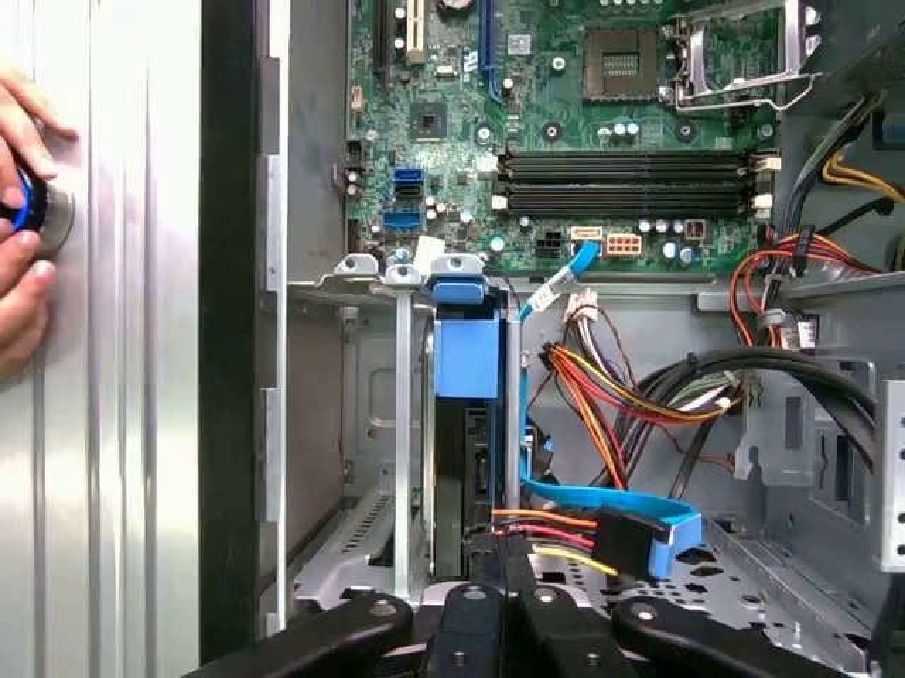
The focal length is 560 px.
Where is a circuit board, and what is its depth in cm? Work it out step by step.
Location: (576, 76)
Edges: (348, 137), (775, 137)
Size in pixels = 775 - 348 = 427 px
Real size ~ 24.9 cm
Depth = focal length * real size / size in pixels = 560 * 24.9 / 427 = 32.7 cm
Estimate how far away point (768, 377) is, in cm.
27.9
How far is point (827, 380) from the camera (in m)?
0.230
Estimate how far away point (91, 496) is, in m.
0.375
